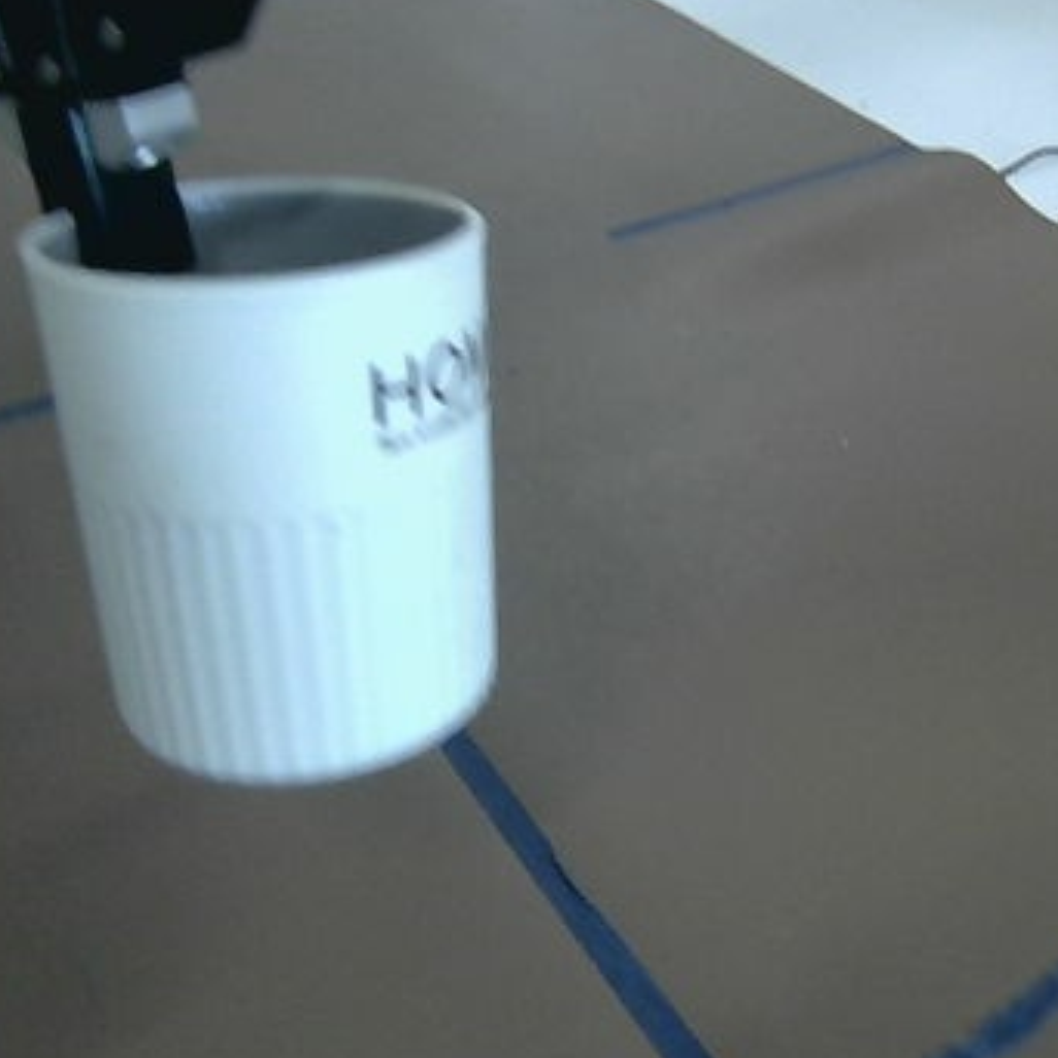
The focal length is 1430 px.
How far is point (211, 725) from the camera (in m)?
0.307
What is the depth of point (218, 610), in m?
0.294
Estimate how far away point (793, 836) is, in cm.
40.5
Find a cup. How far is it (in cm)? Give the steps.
Location: (276, 431)
Edges: (72, 486), (490, 475)
Size in pixels = √((490 − 72)² + (486 − 475)²) = 418 px
Actual size ≈ 8.5 cm
Distance = focal length × actual size ÷ size in pixels = 1430 × 8.5 ÷ 418 = 29.1 cm
